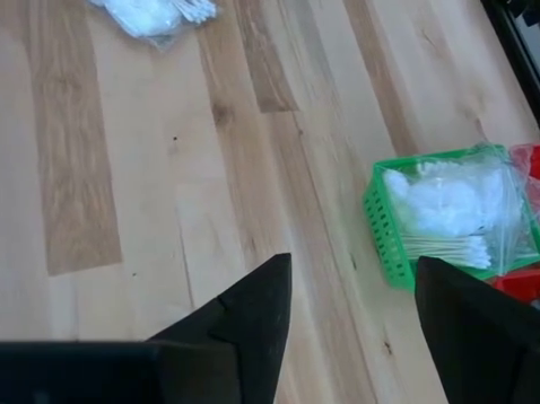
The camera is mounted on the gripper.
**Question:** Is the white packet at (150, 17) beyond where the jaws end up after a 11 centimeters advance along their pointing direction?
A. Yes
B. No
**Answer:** A.

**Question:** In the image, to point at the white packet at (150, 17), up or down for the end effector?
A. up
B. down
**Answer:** A.

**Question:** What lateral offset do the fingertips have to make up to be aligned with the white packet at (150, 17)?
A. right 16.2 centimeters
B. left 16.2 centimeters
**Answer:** B.

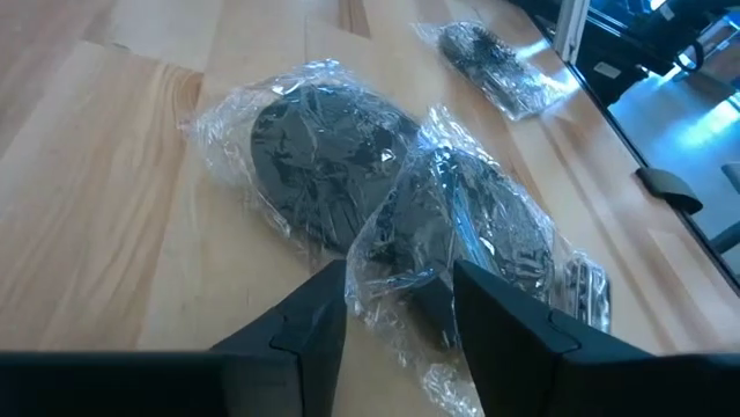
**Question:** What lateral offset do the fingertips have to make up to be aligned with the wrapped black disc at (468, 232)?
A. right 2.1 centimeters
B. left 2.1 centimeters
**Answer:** A.

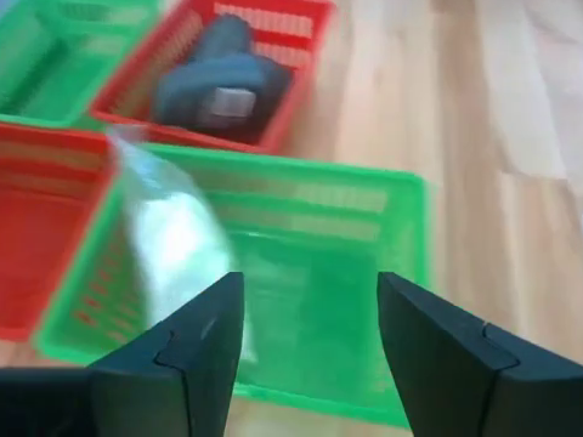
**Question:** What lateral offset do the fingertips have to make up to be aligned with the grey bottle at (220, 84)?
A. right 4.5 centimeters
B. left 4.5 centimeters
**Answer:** B.

